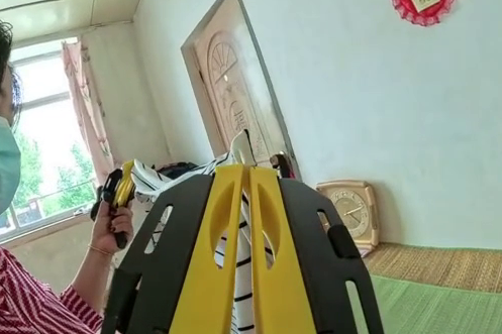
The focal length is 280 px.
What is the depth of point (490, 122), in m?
0.712
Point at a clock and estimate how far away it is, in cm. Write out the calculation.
Location: (356, 205)
Opposite edges: (338, 180), (378, 235)
Size in pixels = √((378 - 338)² + (235 - 180)²) = 68 px
Actual size ≈ 31.2 cm
Distance = focal length · actual size / size in pixels = 280 · 31.2 / 68 = 128.5 cm
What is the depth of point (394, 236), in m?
1.171
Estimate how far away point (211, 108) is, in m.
2.294
